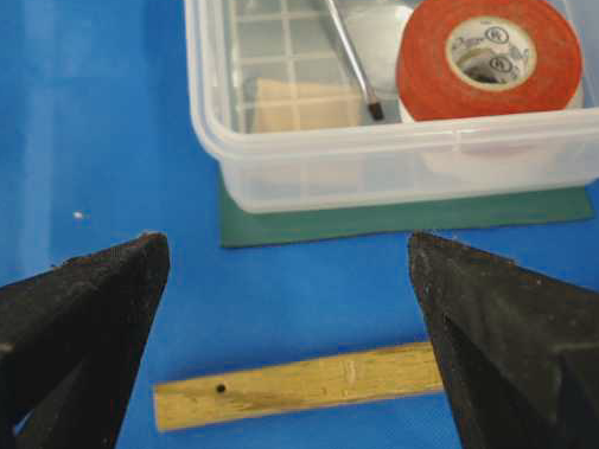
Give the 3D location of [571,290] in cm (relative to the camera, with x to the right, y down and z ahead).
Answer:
(3.9, 1.0, 11.1)

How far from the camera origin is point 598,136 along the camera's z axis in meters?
0.28

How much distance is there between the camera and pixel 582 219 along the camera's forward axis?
1.093 feet

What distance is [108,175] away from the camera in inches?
13.38

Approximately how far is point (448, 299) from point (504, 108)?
0.628 feet

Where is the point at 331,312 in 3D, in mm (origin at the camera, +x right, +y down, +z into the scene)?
(13, 36, 317)

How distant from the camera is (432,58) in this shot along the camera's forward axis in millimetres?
316

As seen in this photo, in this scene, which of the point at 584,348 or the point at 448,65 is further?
the point at 448,65

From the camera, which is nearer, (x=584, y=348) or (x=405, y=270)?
(x=584, y=348)

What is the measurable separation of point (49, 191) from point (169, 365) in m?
0.10

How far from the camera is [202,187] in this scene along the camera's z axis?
33.8 cm

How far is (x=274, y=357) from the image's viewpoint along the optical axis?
0.31 metres

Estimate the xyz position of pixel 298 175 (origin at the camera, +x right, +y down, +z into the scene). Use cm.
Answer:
(0.0, -1.9, 29.3)

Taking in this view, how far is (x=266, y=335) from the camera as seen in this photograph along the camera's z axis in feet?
1.03

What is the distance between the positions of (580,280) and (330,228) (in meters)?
0.11

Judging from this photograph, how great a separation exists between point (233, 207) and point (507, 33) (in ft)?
0.45

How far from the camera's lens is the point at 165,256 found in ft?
0.51

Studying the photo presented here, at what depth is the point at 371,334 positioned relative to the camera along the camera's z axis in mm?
314

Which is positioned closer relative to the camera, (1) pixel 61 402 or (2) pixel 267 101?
(1) pixel 61 402

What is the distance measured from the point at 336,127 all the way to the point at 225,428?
0.14 meters

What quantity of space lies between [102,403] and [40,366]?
0.096ft
